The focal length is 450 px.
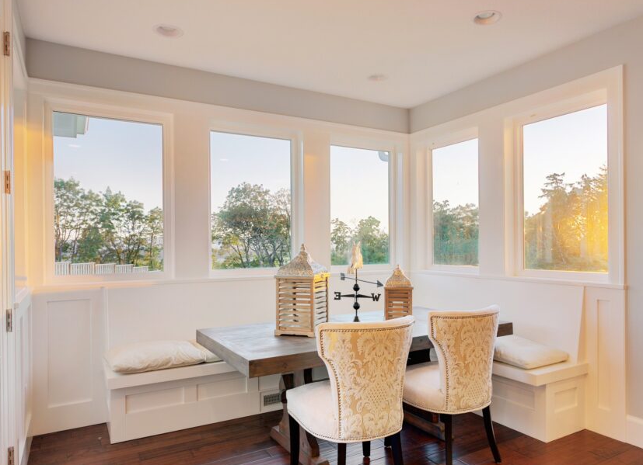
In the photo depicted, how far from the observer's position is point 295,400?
2341 millimetres

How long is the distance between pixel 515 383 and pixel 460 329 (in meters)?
1.08

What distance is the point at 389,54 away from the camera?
11.2 ft

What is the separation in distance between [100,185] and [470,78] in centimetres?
308

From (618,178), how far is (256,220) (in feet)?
8.77

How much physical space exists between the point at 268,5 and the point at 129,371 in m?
2.39

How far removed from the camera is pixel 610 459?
103 inches

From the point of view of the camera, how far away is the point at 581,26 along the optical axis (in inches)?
118

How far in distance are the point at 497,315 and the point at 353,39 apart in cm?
203

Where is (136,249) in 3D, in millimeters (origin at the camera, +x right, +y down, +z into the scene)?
(-1411, 133, 3420)

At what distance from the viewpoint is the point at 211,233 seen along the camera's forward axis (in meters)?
3.73

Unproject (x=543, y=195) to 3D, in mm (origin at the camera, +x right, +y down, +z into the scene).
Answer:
(1714, -283, 3541)

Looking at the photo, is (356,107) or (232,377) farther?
(356,107)

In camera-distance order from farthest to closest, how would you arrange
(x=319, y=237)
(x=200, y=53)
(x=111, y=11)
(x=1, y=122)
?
1. (x=319, y=237)
2. (x=200, y=53)
3. (x=111, y=11)
4. (x=1, y=122)

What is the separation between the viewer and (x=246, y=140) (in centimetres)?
396

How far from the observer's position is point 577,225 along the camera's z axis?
3289 mm

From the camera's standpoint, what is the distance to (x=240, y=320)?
3.71 metres

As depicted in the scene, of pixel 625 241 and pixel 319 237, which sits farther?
pixel 319 237

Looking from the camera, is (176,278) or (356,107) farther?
(356,107)

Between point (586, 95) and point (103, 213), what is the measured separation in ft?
11.6

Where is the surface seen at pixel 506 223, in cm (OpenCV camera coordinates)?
(150, -6, 370)

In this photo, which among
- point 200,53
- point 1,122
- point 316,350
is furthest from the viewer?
point 200,53

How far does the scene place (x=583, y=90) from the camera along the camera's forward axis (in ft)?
10.4
